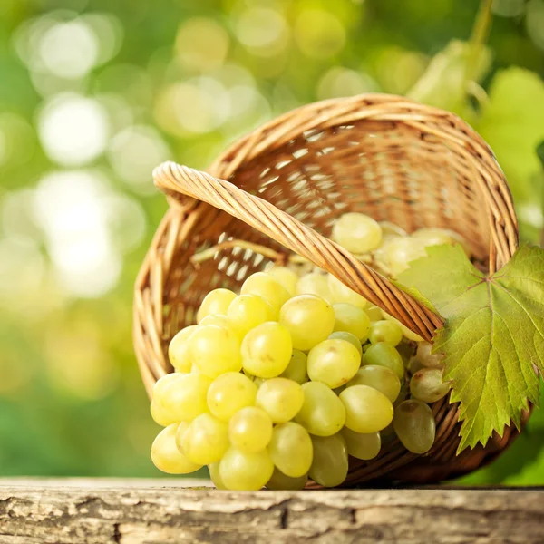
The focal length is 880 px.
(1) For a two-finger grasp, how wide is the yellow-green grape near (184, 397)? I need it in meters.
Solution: 0.018
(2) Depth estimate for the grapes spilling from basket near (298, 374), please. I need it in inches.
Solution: 15.2
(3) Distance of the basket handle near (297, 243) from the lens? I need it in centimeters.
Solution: 36.0
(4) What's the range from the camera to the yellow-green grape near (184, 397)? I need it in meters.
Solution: 0.370
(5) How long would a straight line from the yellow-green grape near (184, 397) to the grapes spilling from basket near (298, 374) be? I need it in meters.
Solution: 0.052
